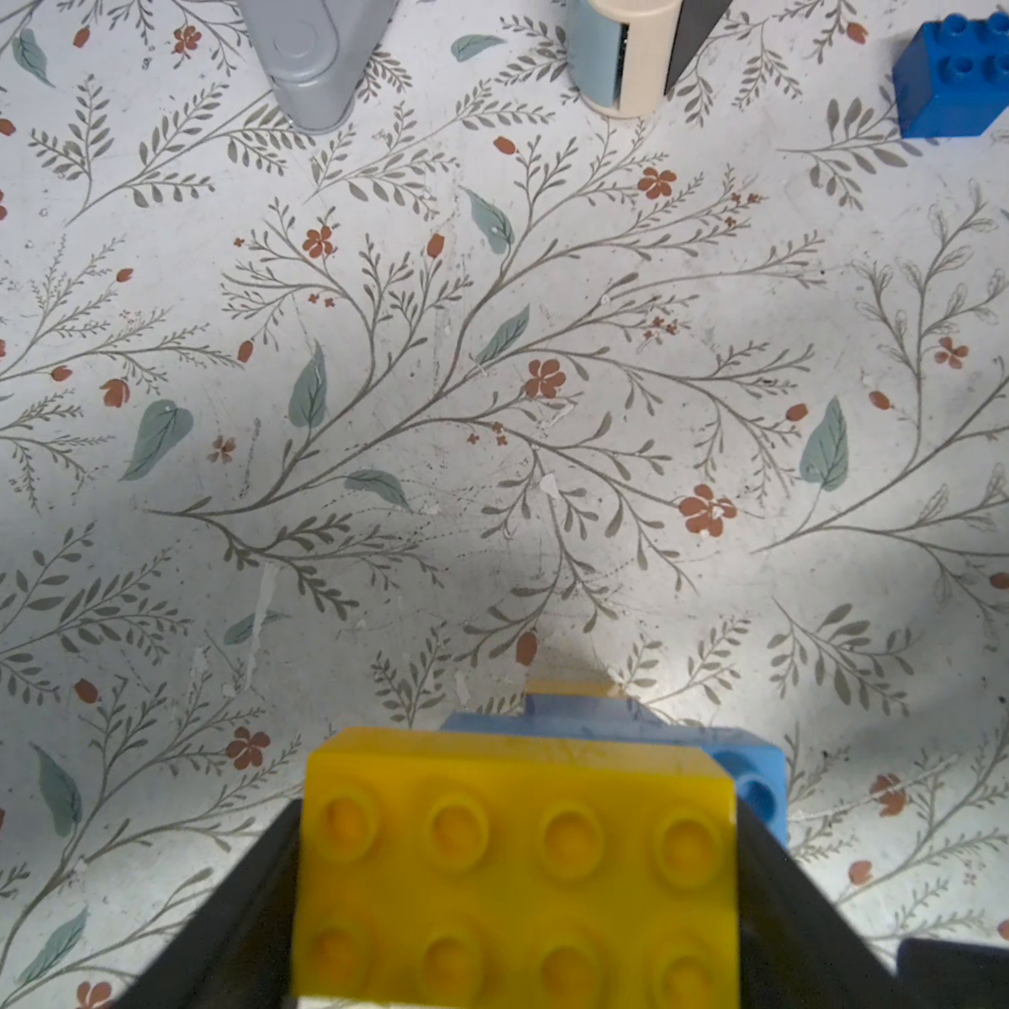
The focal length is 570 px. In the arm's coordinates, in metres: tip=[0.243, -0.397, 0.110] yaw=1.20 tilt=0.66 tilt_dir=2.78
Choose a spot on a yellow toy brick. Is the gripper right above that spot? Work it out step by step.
Yellow toy brick: pixel (515, 870)
Where the gripper would land: (507, 824)
Error right in the image ≈ 0.001 m
Error up in the image ≈ -0.001 m
Image right, in the arm's axes = (cos(yaw), sin(yaw)) = (cos(1.20), sin(1.20)) = (0.362, 0.932)
Image up, in the arm's axes = (-sin(yaw), cos(yaw)) = (-0.932, 0.362)
Move = error right × image right + error up × image up = 0.001 × (0.362, 0.932) + (-0.001) × (-0.932, 0.362) = (0.001, 0.001) m
Target = tip + move = (0.243, -0.397) + (0.001, 0.001) = (0.244, -0.396) m
Length of the move = √(0.001² + 0.001²) = 0.001 m
Lined up (within 0.02 m)? 0.001 < 0.02, so yes
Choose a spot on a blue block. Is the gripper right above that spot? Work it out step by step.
Blue block: pixel (958, 65)
Where the gripper would land: (507, 824)
Error right in the image ≈ 0.170 m
Error up in the image ≈ 0.220 m
Image right, in the arm's axes = (cos(yaw), sin(yaw)) = (cos(1.20), sin(1.20)) = (0.362, 0.932)
Image up, in the arm's axes = (-sin(yaw), cos(yaw)) = (-0.932, 0.362)
Move = error right × image right + error up × image up = 0.170 × (0.362, 0.932) + 0.220 × (-0.932, 0.362) = (-0.143, 0.238) m
Target = tip + move = (0.243, -0.397) + (-0.143, 0.238) = (0.100, -0.159) m
Length of the move = √((-0.143)² + 0.238²) = 0.278 m
Lined up (within 0.02 m)? 0.278 ≥ 0.02, so no
